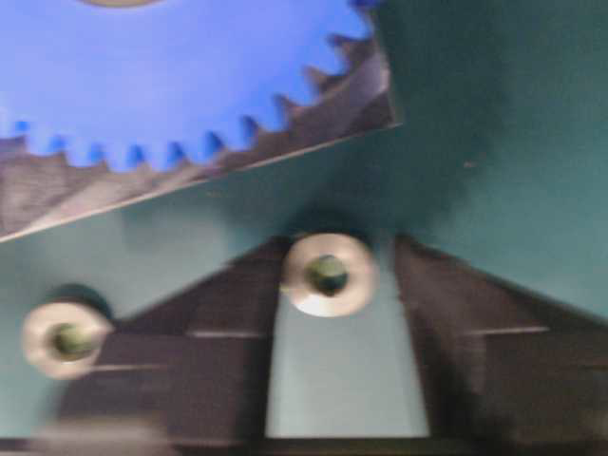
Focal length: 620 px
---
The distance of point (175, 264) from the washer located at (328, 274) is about 0.043 m.
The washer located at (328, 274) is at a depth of 0.176 m.
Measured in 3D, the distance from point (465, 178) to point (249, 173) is 0.058 m.
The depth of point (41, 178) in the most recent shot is 0.153 m.
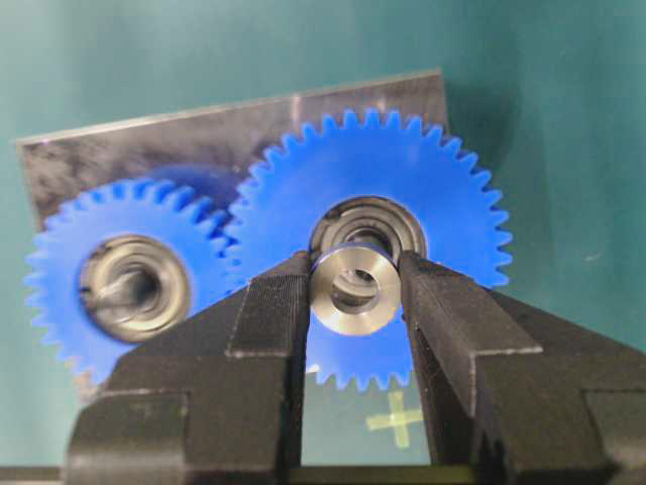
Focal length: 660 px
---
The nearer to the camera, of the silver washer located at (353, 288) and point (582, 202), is the silver washer located at (353, 288).
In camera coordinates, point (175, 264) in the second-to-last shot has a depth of 0.173 m.
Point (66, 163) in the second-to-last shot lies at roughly 0.151 m from the camera.
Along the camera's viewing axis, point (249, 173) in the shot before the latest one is 0.167 m out.
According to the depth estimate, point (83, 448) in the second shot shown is 0.075 m from the camera.
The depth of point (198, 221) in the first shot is 0.170 m.
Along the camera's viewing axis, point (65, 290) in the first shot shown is 0.177 m out.
